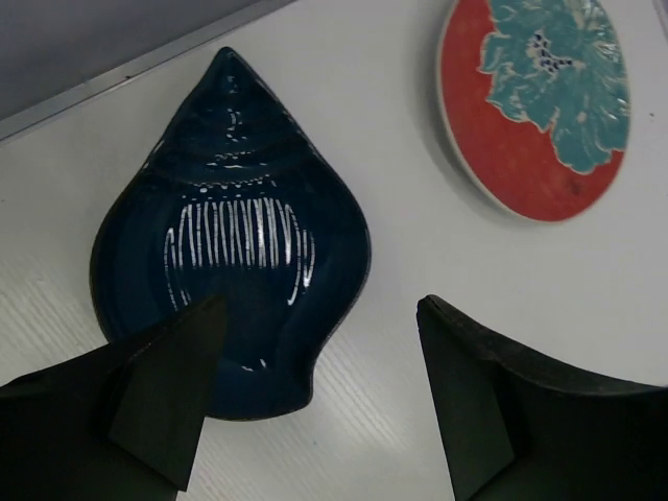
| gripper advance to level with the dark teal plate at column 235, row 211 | 8.6 centimetres. |
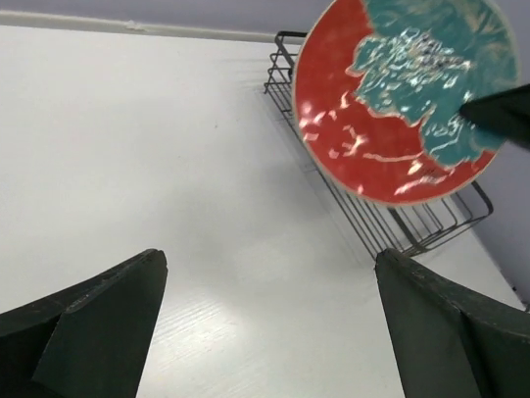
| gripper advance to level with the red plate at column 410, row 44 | 27.3 centimetres. |
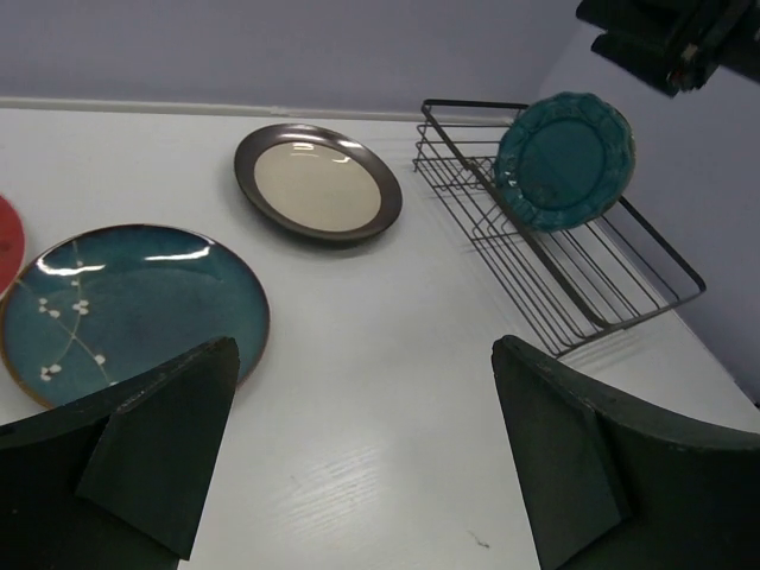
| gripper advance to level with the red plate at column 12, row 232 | 22.4 centimetres. |
